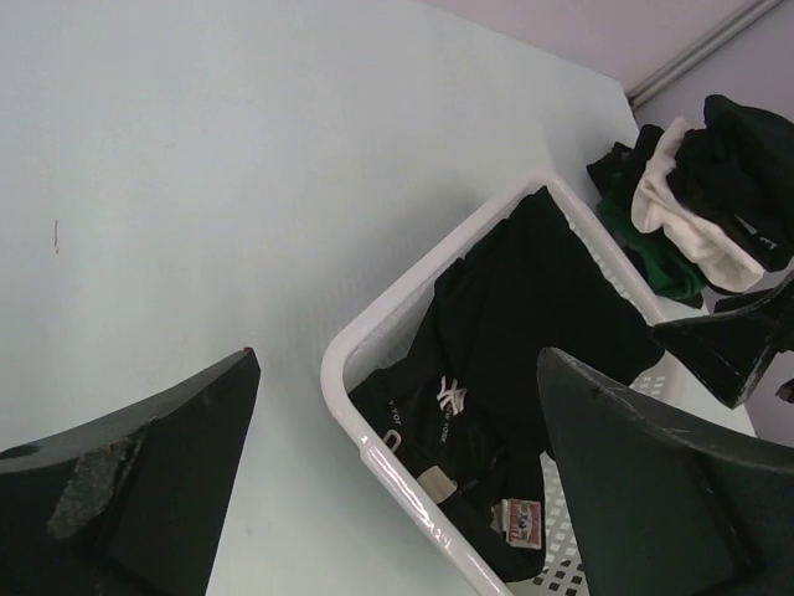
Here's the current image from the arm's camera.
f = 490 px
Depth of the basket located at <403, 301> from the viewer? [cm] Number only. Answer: 33.7
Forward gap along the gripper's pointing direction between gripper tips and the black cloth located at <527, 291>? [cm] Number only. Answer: 22.7
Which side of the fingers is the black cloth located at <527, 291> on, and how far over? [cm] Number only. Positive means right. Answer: 12.6
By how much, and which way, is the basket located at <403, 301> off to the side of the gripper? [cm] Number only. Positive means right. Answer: 0.4
